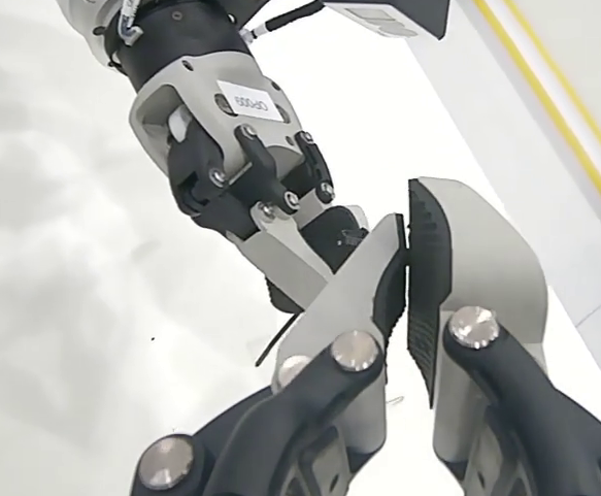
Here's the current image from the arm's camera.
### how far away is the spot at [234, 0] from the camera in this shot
Approx. 24.8 centimeters.

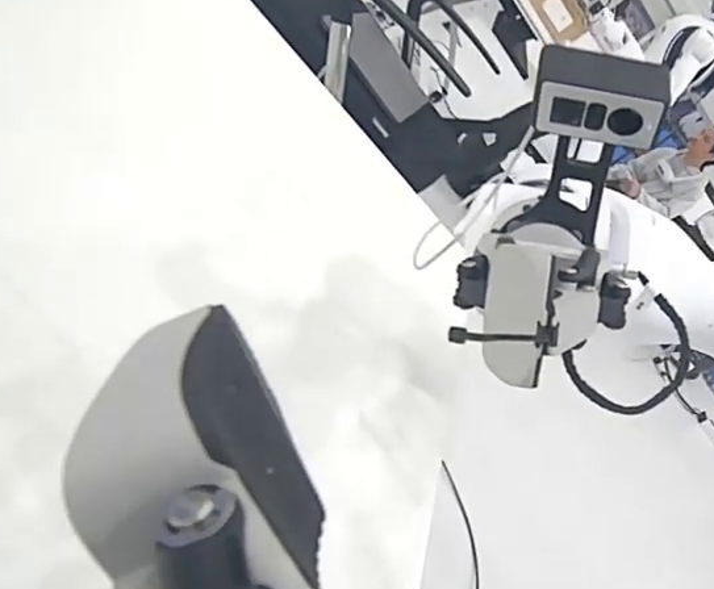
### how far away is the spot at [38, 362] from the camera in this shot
Approx. 31.2 centimeters.

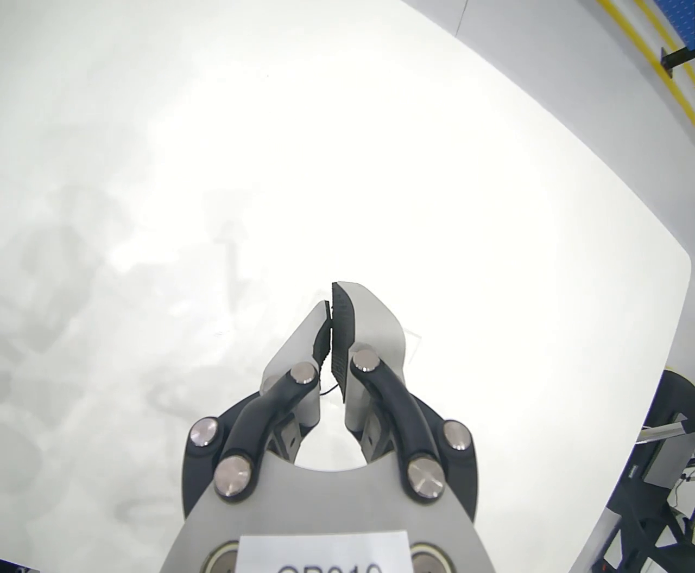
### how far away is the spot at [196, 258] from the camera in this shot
Approx. 19.9 centimeters.

